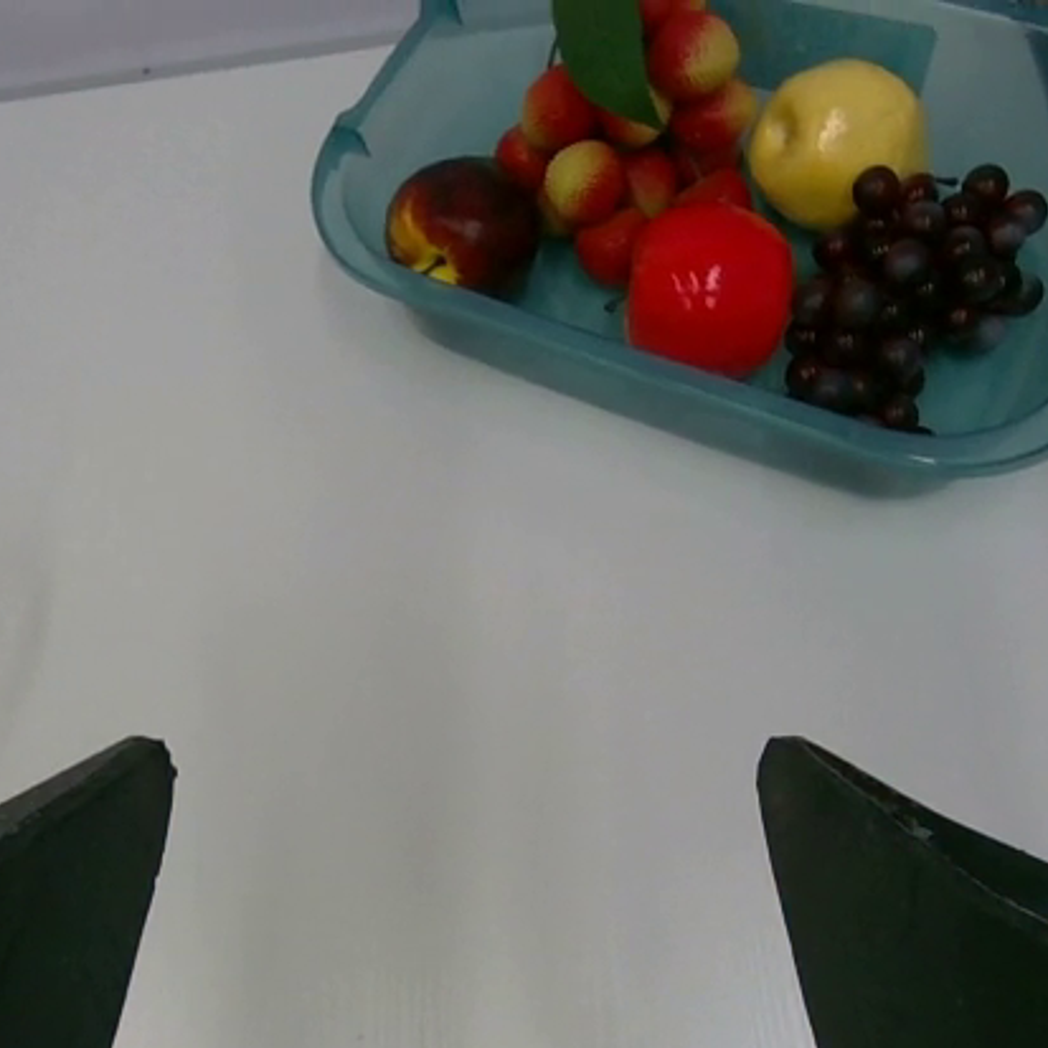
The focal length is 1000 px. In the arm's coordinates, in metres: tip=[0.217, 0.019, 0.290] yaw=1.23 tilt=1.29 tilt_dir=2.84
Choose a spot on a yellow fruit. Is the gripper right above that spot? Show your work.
Yellow fruit: at (846, 115)
Where the gripper would land: (568, 941)
Offset right in the picture ≈ 0.144 m
Offset up in the picture ≈ 0.349 m
Picture right, in the arm's axes = (cos(yaw), sin(yaw)) = (cos(1.23), sin(1.23)) = (0.334, 0.942)
Picture up, in the arm's axes = (-sin(yaw), cos(yaw)) = (-0.942, 0.334)
Move = offset right · picture right + offset up · picture up = 0.144 · (0.334, 0.942) + 0.349 · (-0.942, 0.334) = (-0.281, 0.252) m
Target = tip + move = (0.217, 0.019) + (-0.281, 0.252) = (-0.064, 0.271) m
Distance to move = √((-0.281)² + 0.252²) = 0.377 m
Lined up (within 0.02 m)? 0.377 ≥ 0.02, so no
